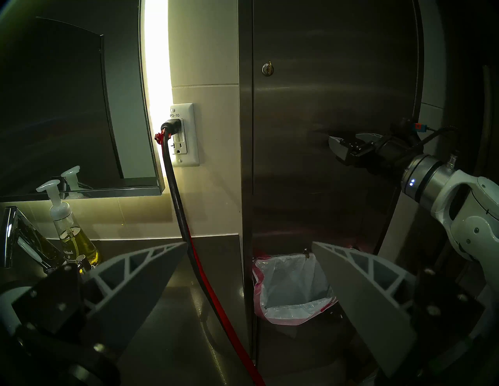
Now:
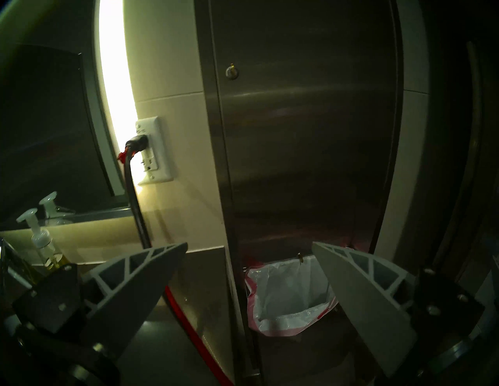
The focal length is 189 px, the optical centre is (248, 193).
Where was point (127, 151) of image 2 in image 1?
[165, 132]
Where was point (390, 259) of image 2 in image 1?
[391, 260]
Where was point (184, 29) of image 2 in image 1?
[226, 24]
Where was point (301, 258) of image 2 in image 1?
[307, 253]
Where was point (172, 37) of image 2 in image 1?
[214, 30]
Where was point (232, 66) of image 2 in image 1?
[269, 64]
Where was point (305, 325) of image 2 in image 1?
[308, 316]
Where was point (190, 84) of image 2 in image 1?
[227, 77]
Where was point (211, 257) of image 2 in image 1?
[225, 243]
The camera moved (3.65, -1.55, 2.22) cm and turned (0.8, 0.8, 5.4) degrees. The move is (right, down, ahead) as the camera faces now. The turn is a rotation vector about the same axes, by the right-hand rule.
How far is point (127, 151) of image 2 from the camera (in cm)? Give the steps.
In image 1: (165, 132)
Lens distortion: too large to triangulate
Estimated depth ≈ 26.3 cm
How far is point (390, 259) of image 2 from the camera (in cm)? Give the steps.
In image 1: (391, 260)
Lens distortion: too large to triangulate
Estimated depth ≈ 59.3 cm
